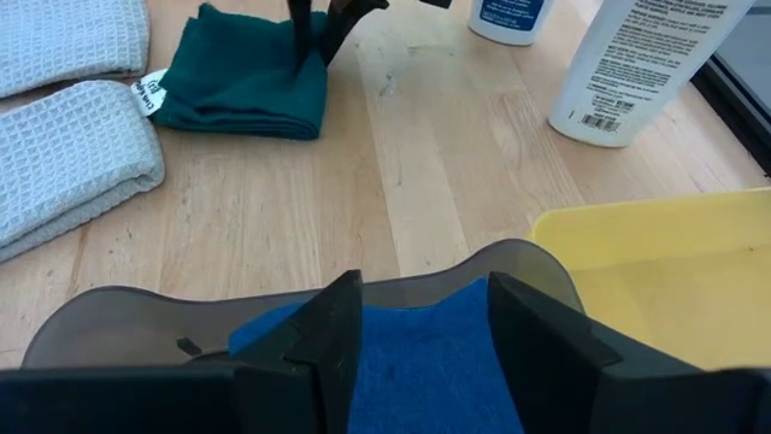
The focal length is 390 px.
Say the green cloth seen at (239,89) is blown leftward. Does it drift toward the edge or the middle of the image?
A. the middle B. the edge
B

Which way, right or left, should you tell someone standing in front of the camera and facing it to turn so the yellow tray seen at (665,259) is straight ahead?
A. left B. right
A

